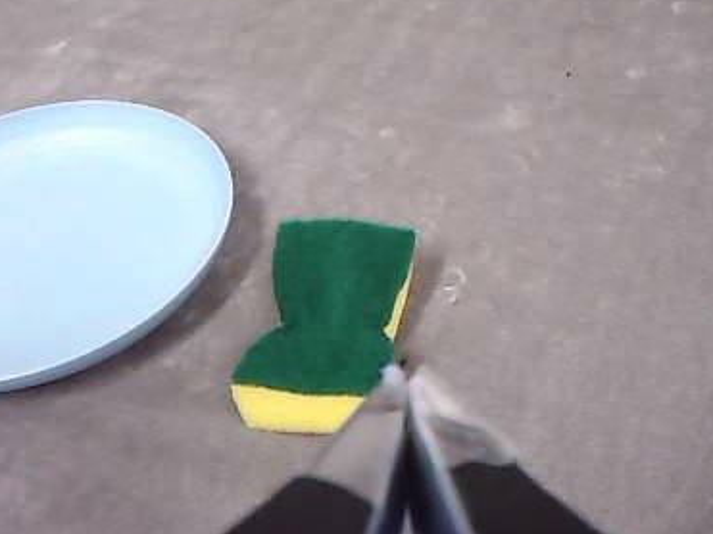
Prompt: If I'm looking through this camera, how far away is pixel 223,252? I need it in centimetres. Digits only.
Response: 45.6

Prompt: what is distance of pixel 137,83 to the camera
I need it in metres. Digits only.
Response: 0.569

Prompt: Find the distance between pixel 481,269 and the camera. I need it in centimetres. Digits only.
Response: 43.0

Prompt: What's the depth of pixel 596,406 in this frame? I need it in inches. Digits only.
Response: 14.6

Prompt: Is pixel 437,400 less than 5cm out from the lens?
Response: No.

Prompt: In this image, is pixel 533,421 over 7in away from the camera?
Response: Yes.

